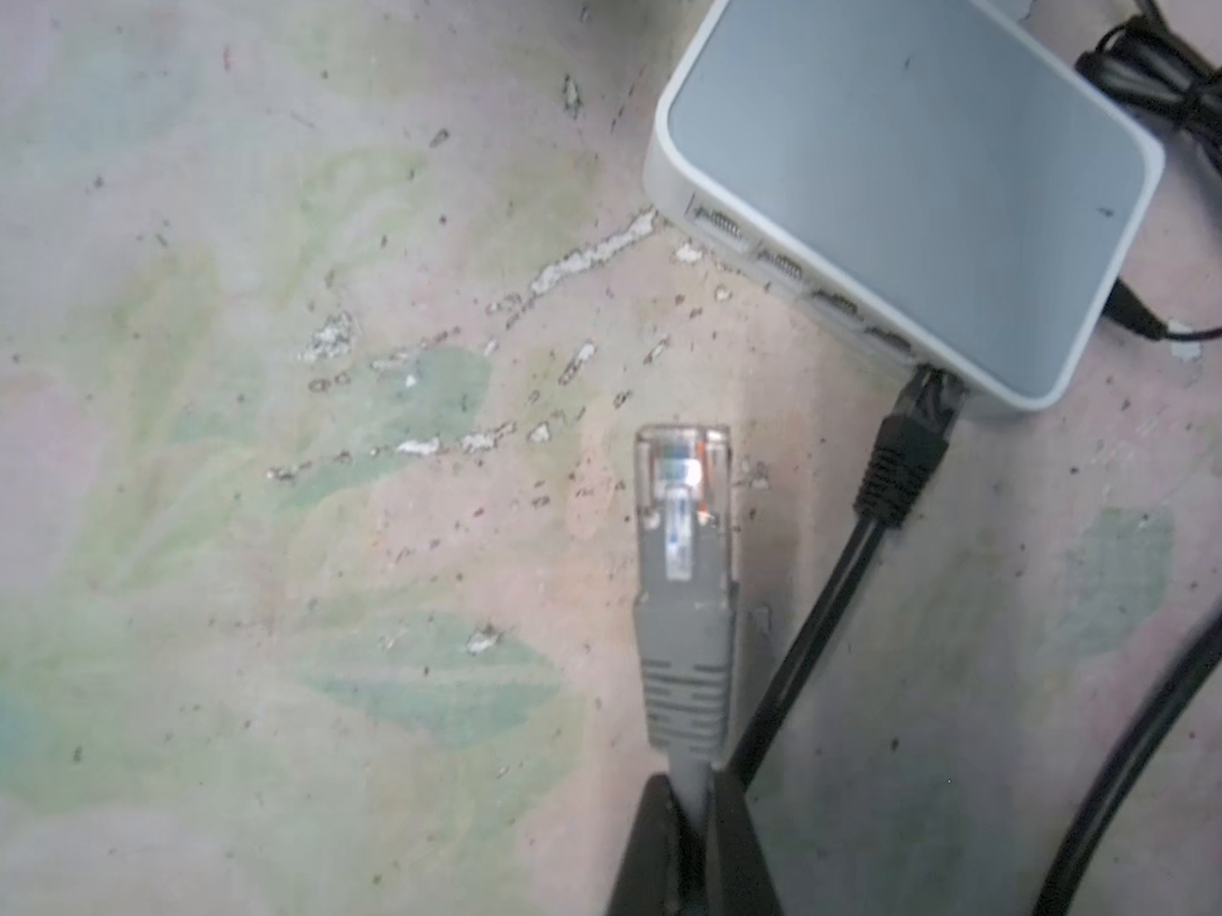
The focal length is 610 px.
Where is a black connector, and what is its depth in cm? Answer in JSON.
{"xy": [913, 437], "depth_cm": 13.5}
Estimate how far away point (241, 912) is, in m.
0.122
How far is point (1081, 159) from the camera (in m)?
0.136
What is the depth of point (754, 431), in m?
0.144
